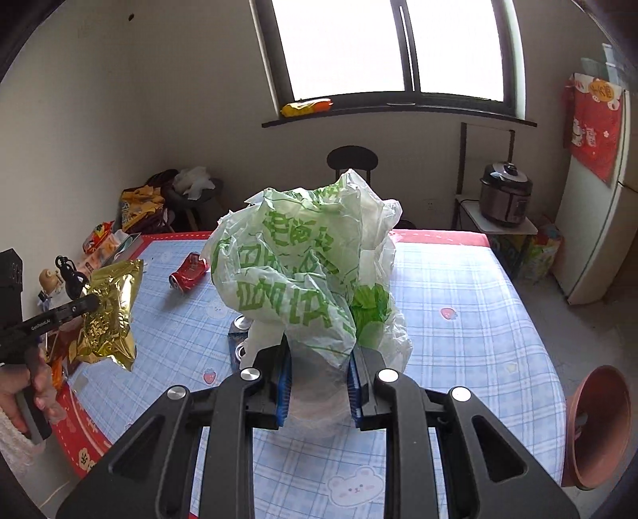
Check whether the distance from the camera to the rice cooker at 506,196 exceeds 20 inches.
Yes.
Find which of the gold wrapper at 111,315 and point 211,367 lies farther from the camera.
point 211,367
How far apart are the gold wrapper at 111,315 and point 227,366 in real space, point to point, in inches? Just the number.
8.4
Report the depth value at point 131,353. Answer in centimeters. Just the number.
20.5
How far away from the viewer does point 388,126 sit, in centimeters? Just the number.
104.6
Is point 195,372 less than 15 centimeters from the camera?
No.
